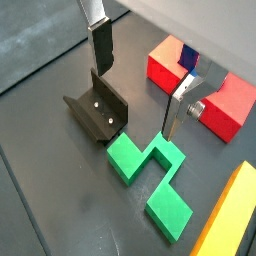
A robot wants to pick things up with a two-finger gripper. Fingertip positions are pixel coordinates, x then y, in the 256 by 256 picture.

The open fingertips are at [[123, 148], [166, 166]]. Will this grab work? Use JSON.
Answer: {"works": false, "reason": "too_narrow"}

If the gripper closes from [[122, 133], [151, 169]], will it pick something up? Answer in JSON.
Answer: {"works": true}

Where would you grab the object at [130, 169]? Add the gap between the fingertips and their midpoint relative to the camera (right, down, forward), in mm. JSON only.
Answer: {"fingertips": [[159, 176], [189, 230]], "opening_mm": 83, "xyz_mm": [86, 99, 278]}

